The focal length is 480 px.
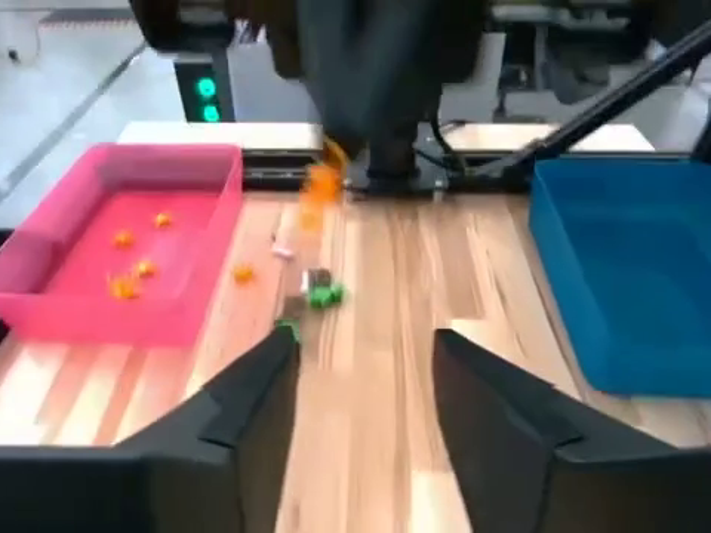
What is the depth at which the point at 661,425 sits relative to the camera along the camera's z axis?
0.37 m

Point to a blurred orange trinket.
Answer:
(323, 181)

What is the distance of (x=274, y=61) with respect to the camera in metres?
0.17

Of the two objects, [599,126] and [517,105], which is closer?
[599,126]

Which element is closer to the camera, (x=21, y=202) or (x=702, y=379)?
(x=702, y=379)

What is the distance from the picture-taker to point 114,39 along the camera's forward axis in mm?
3697

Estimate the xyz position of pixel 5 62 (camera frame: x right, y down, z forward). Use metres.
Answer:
(-2.548, -1.483, 3.313)

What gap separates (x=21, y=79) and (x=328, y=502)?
3.87 metres

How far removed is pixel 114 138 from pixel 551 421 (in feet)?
9.42

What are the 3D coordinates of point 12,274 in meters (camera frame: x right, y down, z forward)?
(-0.317, 0.007, 0.421)

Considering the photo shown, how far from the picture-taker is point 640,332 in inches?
17.32

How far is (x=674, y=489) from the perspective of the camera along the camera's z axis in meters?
0.04

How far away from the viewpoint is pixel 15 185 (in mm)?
2166

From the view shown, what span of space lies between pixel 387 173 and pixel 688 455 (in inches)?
21.95

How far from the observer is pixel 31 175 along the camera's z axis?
223.4 cm

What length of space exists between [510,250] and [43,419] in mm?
460

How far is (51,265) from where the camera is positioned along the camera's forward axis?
472mm

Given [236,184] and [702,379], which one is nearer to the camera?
[702,379]
